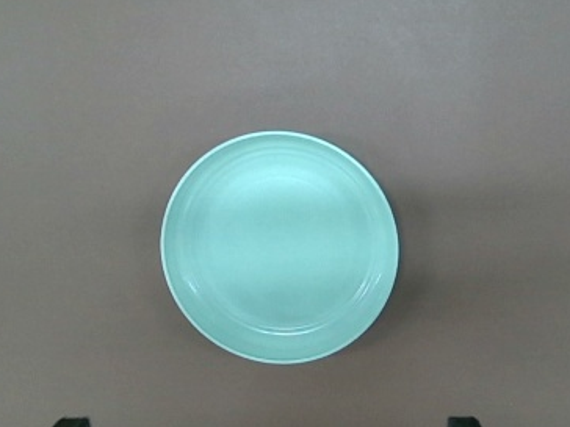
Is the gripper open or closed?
Open
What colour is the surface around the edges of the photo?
Greyish brown
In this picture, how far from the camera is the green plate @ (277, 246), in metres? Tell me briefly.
That's 0.523 m.
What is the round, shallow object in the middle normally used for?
Serving or eating food
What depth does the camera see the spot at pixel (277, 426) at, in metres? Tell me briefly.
I'd estimate 0.559 m.
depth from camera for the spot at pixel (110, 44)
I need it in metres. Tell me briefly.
0.513 m, roughly.
